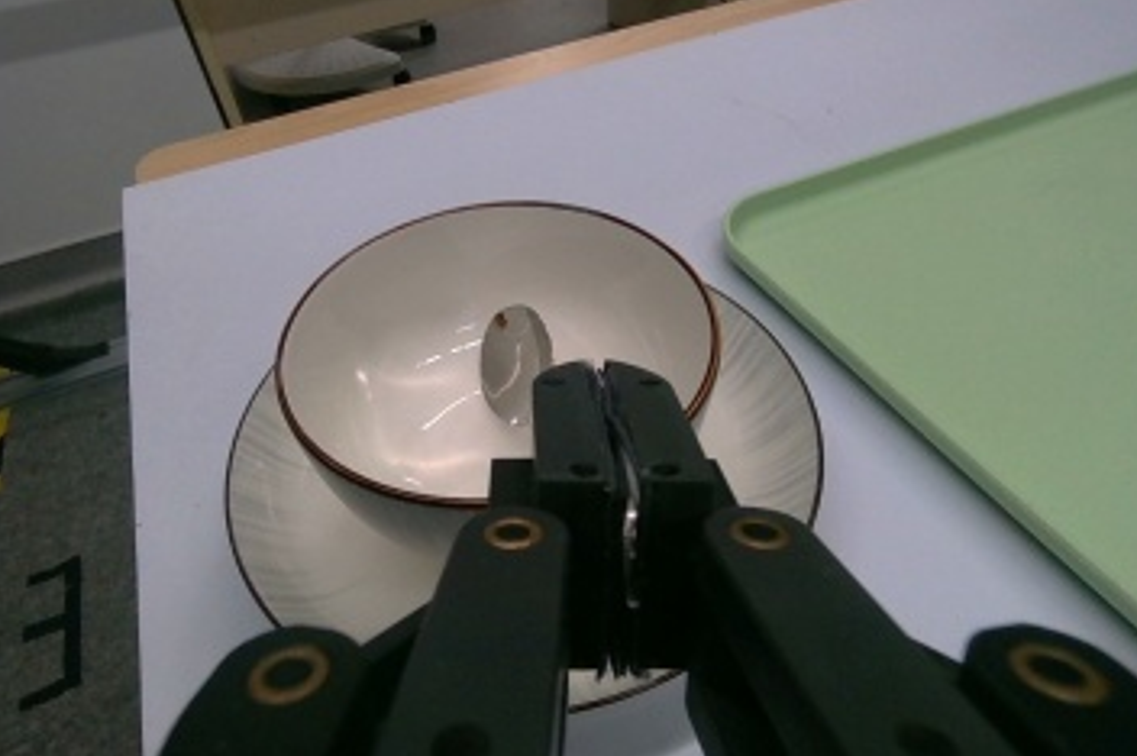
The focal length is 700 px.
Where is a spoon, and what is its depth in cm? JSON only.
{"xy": [515, 344], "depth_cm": 20.4}
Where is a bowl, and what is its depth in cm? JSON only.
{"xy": [402, 434], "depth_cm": 21.2}
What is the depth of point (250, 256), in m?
0.340
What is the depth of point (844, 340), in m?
0.255
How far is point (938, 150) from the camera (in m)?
0.351
